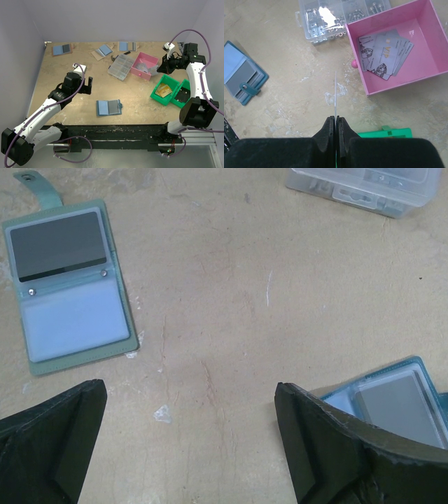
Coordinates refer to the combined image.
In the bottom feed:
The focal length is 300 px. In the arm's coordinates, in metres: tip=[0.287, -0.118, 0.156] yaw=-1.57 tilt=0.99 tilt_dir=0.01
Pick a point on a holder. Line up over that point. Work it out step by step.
Holder: at (74, 318)
Spot straight below the gripper: (196, 385)
Offset right in the picture ≈ -0.117 m
Offset up in the picture ≈ 0.062 m
Picture right, in the arm's axes = (cos(yaw), sin(yaw)) = (cos(-1.57), sin(-1.57)) = (0.001, -1.000)
Picture up, in the arm's axes = (-sin(yaw), cos(yaw)) = (1.000, 0.001)
Move = offset right × picture right + offset up × picture up = -0.117 × (0.001, -1.000) + 0.062 × (1.000, 0.001) = (0.062, 0.117) m
Goal = tip + move = (0.287, -0.118) + (0.062, 0.117) = (0.349, -0.001) m
Length of the move = √(0.062² + 0.117²) = 0.132 m
Already lined up (within 0.02 m)? 0.132 ≥ 0.02, so no
